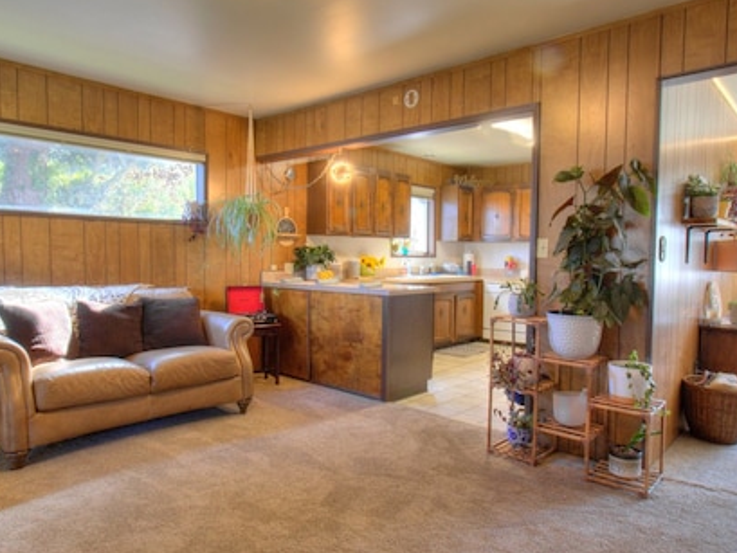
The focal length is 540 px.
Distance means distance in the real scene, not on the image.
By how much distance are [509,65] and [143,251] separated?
305 cm

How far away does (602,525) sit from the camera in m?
2.26

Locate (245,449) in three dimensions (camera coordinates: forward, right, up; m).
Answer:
(3.07, -0.71, -1.01)

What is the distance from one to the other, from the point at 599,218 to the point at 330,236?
343 centimetres

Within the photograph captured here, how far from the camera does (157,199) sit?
14.6 ft

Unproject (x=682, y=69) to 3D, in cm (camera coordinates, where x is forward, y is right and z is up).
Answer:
(271, 155, 102)

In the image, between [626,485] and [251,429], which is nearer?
[626,485]

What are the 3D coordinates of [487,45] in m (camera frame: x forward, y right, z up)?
(3.26, 0.71, 1.37)

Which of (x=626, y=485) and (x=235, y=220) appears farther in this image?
(x=235, y=220)

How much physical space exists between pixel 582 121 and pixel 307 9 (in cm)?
161

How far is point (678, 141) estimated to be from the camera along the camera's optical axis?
124 inches

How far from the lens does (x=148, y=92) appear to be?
4.31m

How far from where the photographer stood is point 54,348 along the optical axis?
3.24 meters

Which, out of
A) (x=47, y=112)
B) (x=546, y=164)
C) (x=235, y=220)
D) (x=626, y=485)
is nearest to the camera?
(x=626, y=485)

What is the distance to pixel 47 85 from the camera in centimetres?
382

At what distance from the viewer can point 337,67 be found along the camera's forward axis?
3648 mm

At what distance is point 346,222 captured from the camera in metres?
5.66

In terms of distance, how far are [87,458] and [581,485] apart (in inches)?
104

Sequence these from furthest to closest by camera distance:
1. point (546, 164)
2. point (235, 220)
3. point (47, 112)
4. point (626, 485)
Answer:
1. point (235, 220)
2. point (47, 112)
3. point (546, 164)
4. point (626, 485)

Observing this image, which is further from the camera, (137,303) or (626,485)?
(137,303)

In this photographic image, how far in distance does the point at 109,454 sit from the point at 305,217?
313 cm

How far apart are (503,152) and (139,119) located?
13.4ft

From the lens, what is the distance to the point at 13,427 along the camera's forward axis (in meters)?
2.75
